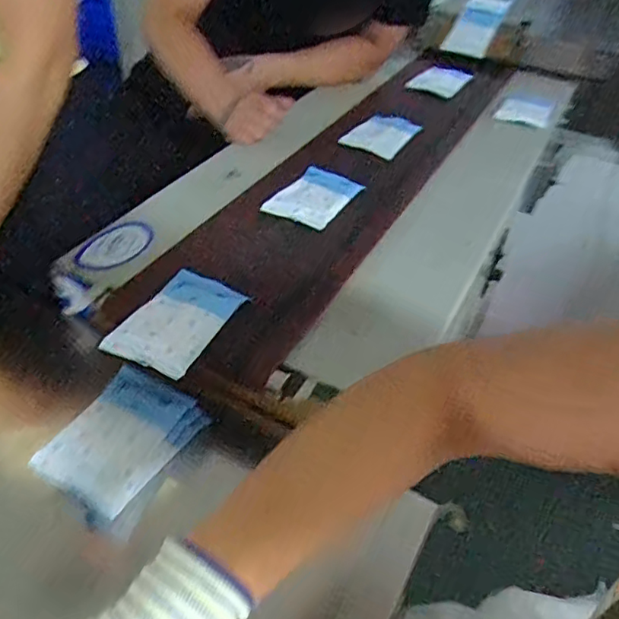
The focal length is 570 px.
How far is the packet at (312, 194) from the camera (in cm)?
73.6
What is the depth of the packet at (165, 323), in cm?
55.5
